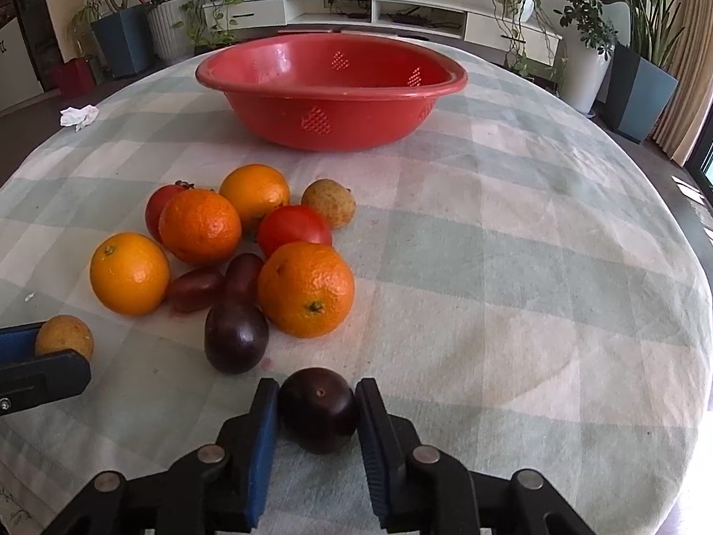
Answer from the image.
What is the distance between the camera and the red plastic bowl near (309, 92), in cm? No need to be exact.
15 cm from the camera.
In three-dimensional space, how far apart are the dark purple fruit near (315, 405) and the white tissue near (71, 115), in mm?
Roughly 413 mm in a straight line.
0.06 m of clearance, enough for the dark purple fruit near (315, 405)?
Yes.
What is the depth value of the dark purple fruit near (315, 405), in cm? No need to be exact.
Roughly 11 cm from the viewpoint.
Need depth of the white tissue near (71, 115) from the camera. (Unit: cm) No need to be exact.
I'd say 29 cm.
